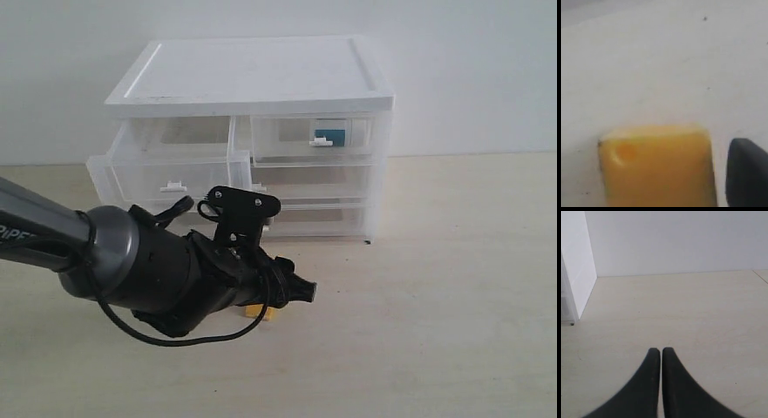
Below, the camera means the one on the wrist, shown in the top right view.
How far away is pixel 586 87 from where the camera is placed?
0.174 metres

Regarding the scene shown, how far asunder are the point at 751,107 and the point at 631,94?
5.2 cm

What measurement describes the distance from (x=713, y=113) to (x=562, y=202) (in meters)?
0.071

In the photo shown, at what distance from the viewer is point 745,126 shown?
6.48 inches

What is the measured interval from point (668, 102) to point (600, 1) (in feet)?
0.214

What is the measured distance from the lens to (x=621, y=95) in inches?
6.76

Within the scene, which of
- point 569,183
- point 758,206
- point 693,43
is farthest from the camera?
point 693,43

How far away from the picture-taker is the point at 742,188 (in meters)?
0.125

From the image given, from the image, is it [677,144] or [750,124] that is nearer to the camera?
[677,144]

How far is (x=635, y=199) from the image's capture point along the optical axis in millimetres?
112

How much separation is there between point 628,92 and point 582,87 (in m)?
0.021

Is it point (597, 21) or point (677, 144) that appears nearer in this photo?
point (677, 144)

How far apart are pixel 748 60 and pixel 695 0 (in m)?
0.041

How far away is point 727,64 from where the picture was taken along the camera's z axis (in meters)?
0.178

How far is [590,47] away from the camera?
18.3 centimetres

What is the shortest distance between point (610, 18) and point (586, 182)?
0.266 ft

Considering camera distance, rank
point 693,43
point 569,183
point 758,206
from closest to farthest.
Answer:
point 758,206
point 569,183
point 693,43

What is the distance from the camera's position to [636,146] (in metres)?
0.113

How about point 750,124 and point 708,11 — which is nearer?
point 750,124

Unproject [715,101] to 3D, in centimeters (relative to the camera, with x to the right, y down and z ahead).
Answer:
(2.2, -0.1, 17.0)

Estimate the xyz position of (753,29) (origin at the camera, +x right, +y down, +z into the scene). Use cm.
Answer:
(4.1, -3.5, 18.5)

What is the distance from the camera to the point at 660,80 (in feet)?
0.573

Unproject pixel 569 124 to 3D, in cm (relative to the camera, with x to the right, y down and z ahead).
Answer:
(-4.1, 0.9, 16.6)
